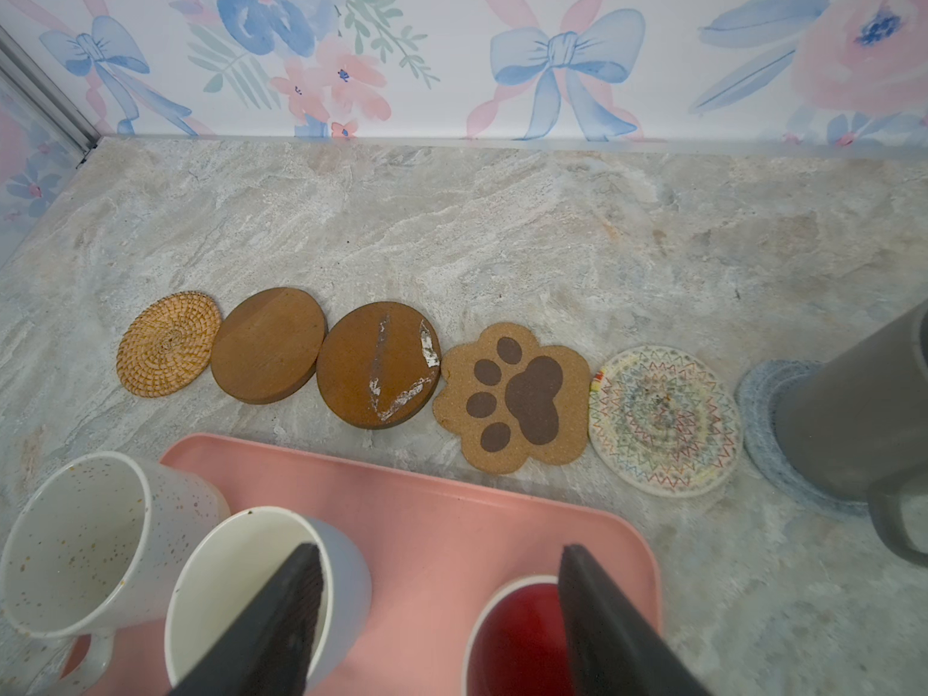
For the grey mug and the light-blue woven coaster at (760, 424), which is closer to the gripper's fingertips?

the grey mug

The grey mug stays where it is. Does the cream woven coaster at (664, 421) need to be moved left or right to reach it?

right

depth relative to the camera, the grey mug vs the cream woven coaster at (664, 421): farther or closer?

closer

